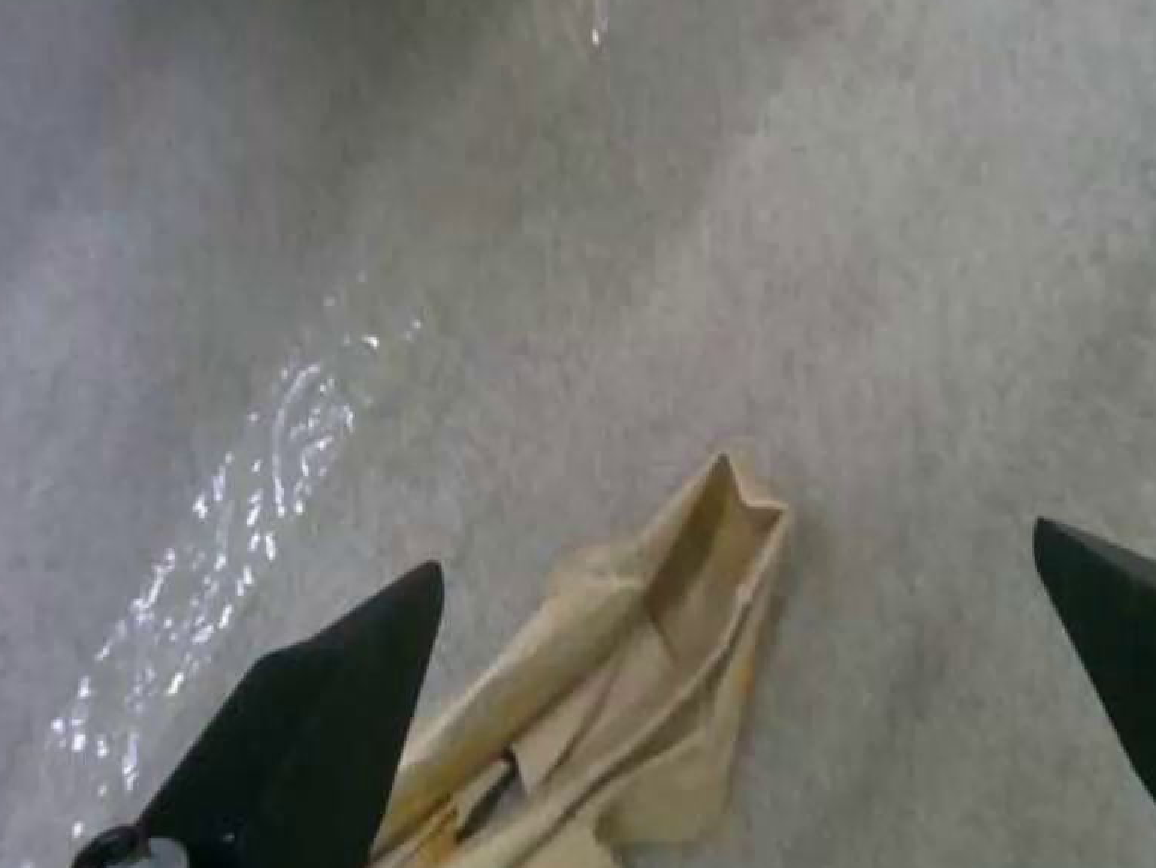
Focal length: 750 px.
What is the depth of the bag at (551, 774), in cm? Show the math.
Physical span ~ 6.3 cm
Edge pixels: (464, 694), (631, 848)
Span in pixels = sqrt((631 - 464)**2 + (848 - 694)**2) = 227 px
Depth = focal length * physical span / span in pixels = 750 * 6.3 / 227 = 20.8 cm
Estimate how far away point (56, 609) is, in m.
0.291
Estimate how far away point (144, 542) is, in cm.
29.1
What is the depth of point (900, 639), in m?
0.239
